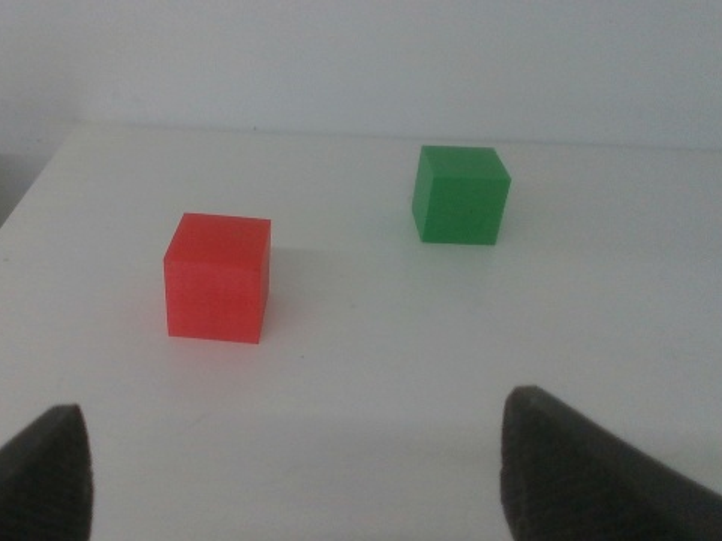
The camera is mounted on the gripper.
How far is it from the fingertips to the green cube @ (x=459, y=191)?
approx 36.4 centimeters
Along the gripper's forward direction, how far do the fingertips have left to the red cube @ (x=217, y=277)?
23.2 centimeters forward.
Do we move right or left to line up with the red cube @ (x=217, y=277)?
It's left for the red cube @ (x=217, y=277).
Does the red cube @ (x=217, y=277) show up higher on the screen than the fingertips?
Yes.
